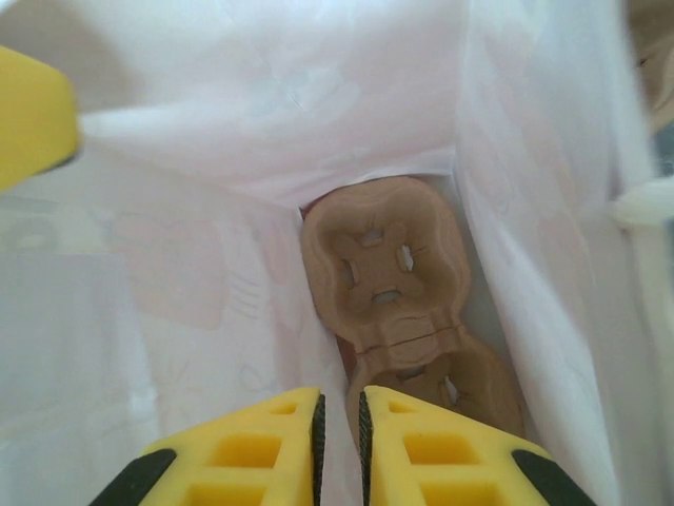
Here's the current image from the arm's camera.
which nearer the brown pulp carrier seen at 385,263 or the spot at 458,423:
the spot at 458,423
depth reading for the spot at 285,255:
245 mm
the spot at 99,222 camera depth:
123 mm
